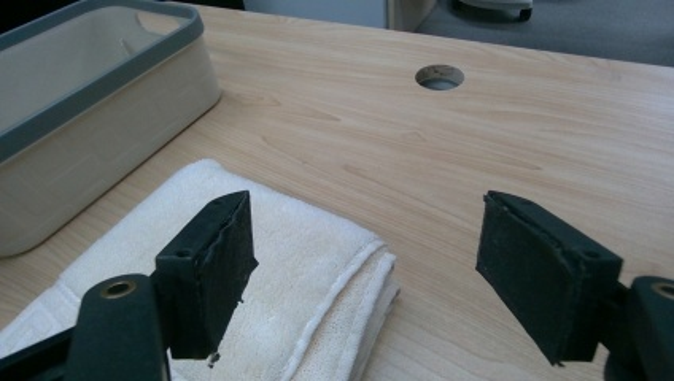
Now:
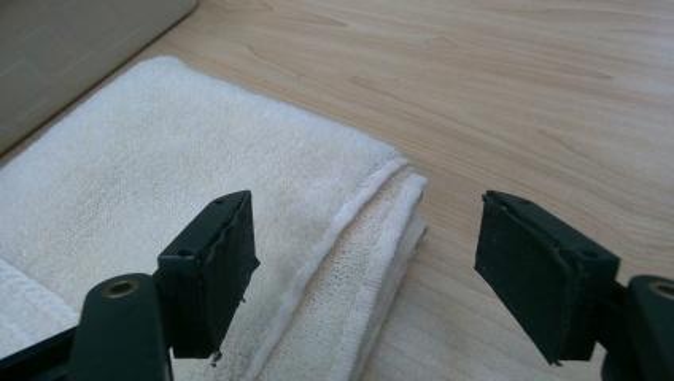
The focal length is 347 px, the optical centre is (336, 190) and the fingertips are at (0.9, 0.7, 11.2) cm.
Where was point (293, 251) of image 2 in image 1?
[303, 309]
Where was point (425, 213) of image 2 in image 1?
[399, 277]
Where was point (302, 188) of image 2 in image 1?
[309, 264]
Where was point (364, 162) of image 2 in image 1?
[352, 246]
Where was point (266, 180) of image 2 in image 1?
[284, 257]
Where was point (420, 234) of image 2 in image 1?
[394, 294]
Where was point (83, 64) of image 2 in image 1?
[131, 152]
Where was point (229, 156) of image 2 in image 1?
[257, 239]
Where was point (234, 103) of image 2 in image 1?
[260, 201]
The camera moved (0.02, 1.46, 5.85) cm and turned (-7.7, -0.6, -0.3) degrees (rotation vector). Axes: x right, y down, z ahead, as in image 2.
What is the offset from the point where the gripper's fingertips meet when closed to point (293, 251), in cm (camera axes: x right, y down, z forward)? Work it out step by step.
Match in image 1: (303, 309)
Lens distortion: small, but there's too little parallax to triangulate reliably
Depth by eye ≈ 11.3 cm
Right of the camera = (x - centre x) × depth / focal length = (293 - 336) × 11.3 / 347 = -1.4 cm
Down from the camera = (y - centre y) × depth / focal length = (251 - 190) × 11.3 / 347 = 2.0 cm
Offset = (right, down, depth) - fingertips = (-1.4, 2.0, 11.3) - (0.9, 0.7, 11.2) = (-2.3, 1.3, 0.1) cm
Between the fingers? maybe
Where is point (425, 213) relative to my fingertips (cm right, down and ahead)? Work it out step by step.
Match in image 1: (399, 277)
Lens distortion: small
With the camera's turn undone = (399, 277) rotated by (7.7, 0.6, 0.3) degrees = (401, 229)
Disparity in x = 401 - 425 = -24 px
Pixels from centre = 401 - 336 = 65 px
Depth = (focal length × move right - pixels from centre × move ahead) / disparity = (347 × 0.02 - 65 × 5.85) / (-24) = (6.94 - 380.25) / (-24) = -373.31 / (-24) = 15.6 cm
Right of the camera = (x - centre x) × depth / focal length = (425 - 336) × 15.6 / 347 = 4.0 cm
Down from the camera = (y - centre y) × depth / focal length = (213 - 190) × 15.6 / 347 = 1.0 cm
Offset = (right, down, depth) - fingertips = (4.0, 1.0, 15.6) - (0.9, 0.7, 11.2) = (3.1, 0.3, 4.4) cm
Between the fingers? no
